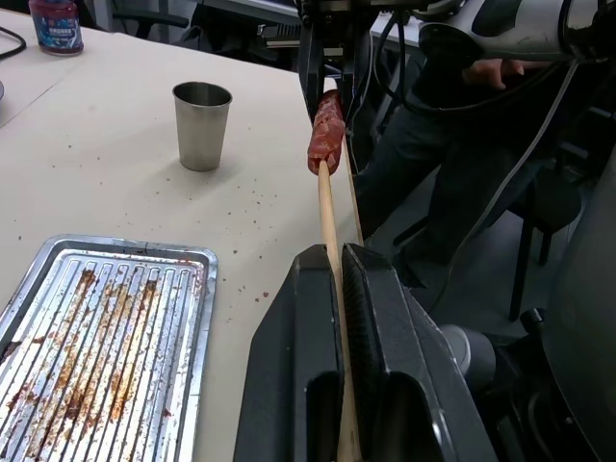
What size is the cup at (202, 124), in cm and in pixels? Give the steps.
Physical size ≈ 10.3 cm
Edge pixels: (202, 82), (202, 171)
Size in the image = 171 - 82 = 89 px
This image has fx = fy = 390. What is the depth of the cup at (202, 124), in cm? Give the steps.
Distance = focal length * physical size / size in the image = 390 * 10.3 / 89 = 45.1 cm
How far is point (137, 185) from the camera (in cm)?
41.1
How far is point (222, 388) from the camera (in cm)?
25.9
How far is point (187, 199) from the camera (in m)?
0.409
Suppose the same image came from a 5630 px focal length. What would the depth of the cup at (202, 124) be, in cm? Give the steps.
Distance = focal length * physical size / size in the image = 5630 * 10.3 / 89 = 651.6 cm
